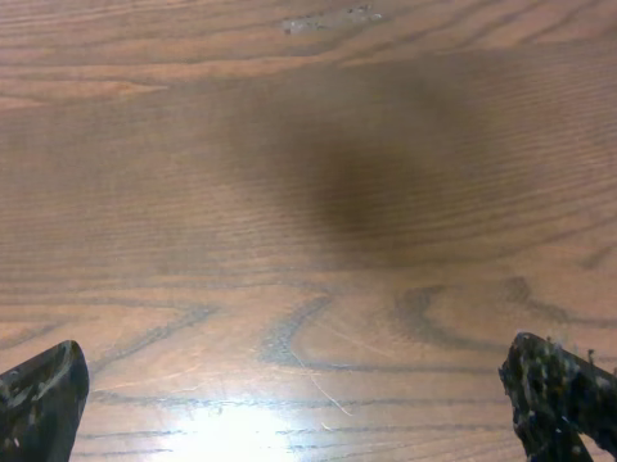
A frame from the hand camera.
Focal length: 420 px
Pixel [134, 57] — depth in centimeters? 34.1cm
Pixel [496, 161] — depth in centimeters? 31.6cm
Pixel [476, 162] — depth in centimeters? 31.6cm
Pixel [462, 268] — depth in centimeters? 29.9cm
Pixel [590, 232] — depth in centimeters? 30.3cm
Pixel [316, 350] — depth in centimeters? 28.8cm
